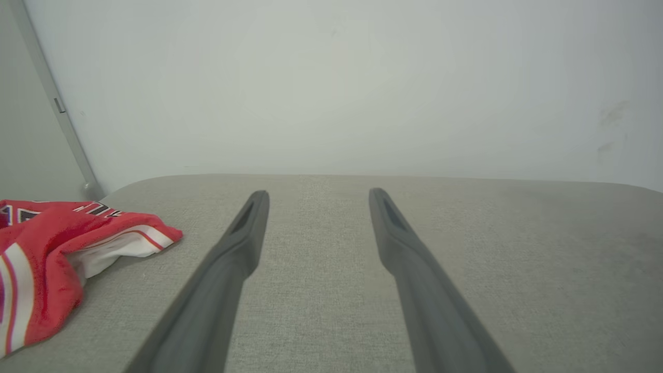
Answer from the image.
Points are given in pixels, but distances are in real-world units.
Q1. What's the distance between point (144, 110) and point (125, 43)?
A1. 15 cm

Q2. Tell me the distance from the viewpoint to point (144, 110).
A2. 61 cm

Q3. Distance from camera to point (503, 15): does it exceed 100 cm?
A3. No

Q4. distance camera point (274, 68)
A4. 57 cm

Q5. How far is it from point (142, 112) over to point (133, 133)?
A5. 7 cm

